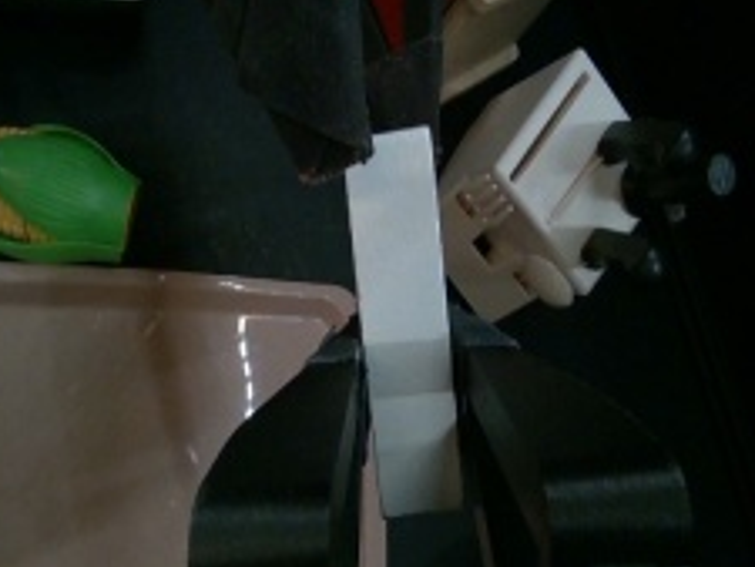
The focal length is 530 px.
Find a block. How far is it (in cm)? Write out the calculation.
Pixel: (404, 300)
Edges: (364, 326), (447, 317)
Size in the image = √((447 - 364)² + (326 - 317)²) = 83 px
Real size ≈ 1.9 cm
Distance from the camera = focal length × real size / size in the image = 530 × 1.9 / 83 = 12.1 cm
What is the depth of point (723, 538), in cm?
45.2
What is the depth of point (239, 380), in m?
0.274
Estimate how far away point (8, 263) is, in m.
0.228
